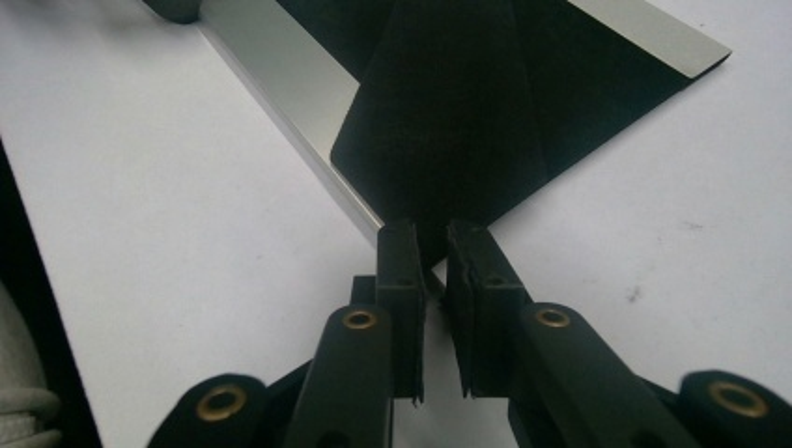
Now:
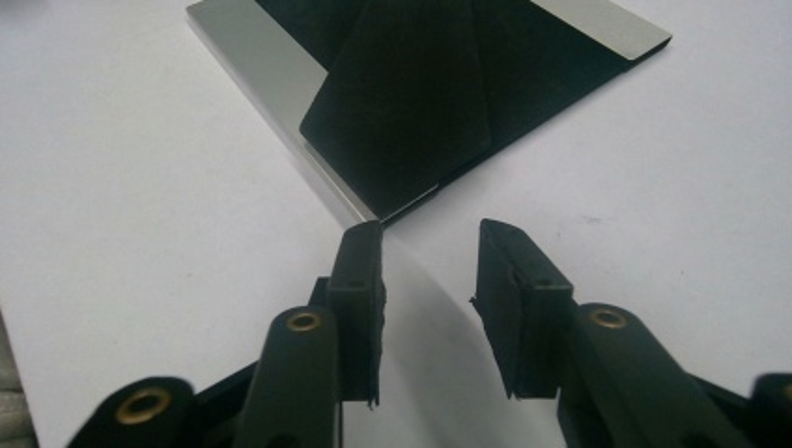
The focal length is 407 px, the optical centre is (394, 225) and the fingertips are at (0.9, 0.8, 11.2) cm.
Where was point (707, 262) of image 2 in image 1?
out of view
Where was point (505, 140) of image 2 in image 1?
[559, 169]
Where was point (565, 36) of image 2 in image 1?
[616, 47]
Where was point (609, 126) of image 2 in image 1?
[673, 145]
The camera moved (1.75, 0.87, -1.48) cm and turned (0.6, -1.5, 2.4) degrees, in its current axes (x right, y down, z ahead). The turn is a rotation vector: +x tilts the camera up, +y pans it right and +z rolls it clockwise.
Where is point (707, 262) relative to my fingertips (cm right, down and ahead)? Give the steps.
Match in image 1: out of view, so can't triangulate
Depth ≈ 12.3 cm
Right of the camera = (x - centre x) * depth / focal length = (707 - 394) * 12.3 / 407 = 9.5 cm
Down from the camera = (y - centre y) * depth / focal length = (262 - 225) * 12.3 / 407 = 1.1 cm
From the fingertips = (right, down, depth) - fingertips = (9.5, 1.1, 12.3) - (0.9, 0.8, 11.2) = (8.6, 0.3, 1.1) cm
Is that point where the fingertips would close? no
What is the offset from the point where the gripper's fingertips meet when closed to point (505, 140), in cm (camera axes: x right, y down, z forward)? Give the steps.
Match in image 1: (559, 169)
Lens distortion: small
Without the rotation = (559, 169) rotated by (-0.6, 1.5, -2.4) degrees = (569, 166)
Shift in x = 569 - 505 = 64 px
Pixels from centre = 569 - 394 = 175 px
Depth = (focal length * move right - pixels from centre * move ahead) / shift = (407 * 1.75 - 175 * (-1.48)) / 64 = (712.25 - (-259)) / 64 = 971.25 / 64 = 15.2 cm
Right of the camera = (x - centre x) * depth / focal length = (505 - 394) * 15.2 / 407 = 4.1 cm
Down from the camera = (y - centre y) * depth / focal length = (140 - 225) * 15.2 / 407 = -3.2 cm
From the fingertips = (right, down, depth) - fingertips = (4.1, -3.2, 15.2) - (0.9, 0.8, 11.2) = (3.2, -4.0, 4.0) cm
Is that point where the fingertips would close? no
